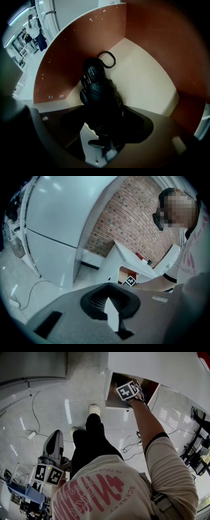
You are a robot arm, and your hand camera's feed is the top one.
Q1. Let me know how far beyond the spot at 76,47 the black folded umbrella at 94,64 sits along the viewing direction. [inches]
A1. Estimated 1.2 in.

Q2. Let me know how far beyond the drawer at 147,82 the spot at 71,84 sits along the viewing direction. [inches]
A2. Estimated 0.9 in.

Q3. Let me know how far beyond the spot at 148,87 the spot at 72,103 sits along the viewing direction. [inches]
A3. Estimated 1.6 in.

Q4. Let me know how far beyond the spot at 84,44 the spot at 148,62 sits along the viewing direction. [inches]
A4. Estimated 1.0 in.

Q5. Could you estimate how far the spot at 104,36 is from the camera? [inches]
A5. Roughly 3.1 in from the viewpoint.

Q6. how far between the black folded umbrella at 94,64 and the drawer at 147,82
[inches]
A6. roughly 4.9 in

